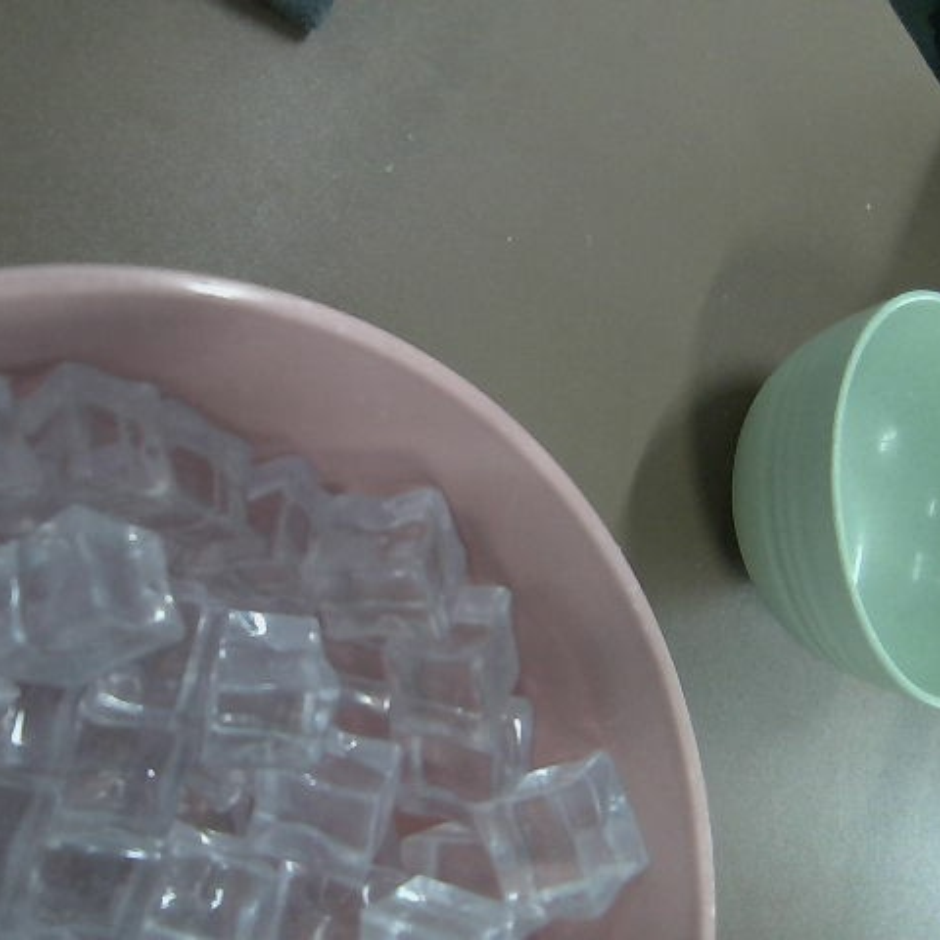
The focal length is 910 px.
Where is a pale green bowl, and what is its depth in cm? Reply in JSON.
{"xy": [809, 455], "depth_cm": 26.8}
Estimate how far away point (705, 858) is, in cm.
17.2
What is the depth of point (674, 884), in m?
0.17
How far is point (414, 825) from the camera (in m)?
0.19
